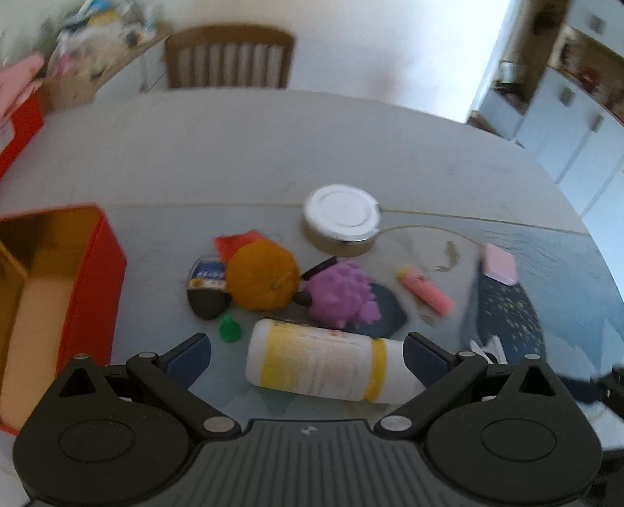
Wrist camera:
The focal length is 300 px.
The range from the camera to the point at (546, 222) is 38 centimeters.
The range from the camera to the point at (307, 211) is 28 centimeters.
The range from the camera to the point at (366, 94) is 112 centimeters.
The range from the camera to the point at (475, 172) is 42 centimeters.
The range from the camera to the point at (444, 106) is 117 centimeters.
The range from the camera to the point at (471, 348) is 24 centimeters.
